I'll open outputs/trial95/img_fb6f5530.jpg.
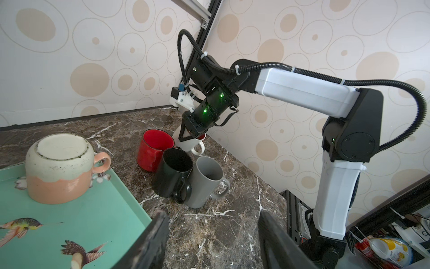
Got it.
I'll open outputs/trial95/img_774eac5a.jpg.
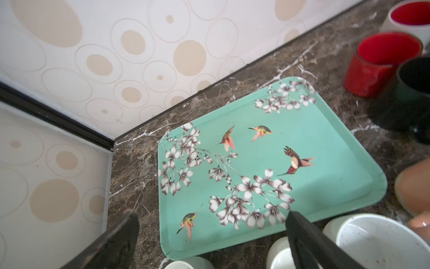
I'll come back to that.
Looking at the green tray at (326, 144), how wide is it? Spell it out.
Thirty-one centimetres.
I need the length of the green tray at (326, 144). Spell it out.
Forty-five centimetres.
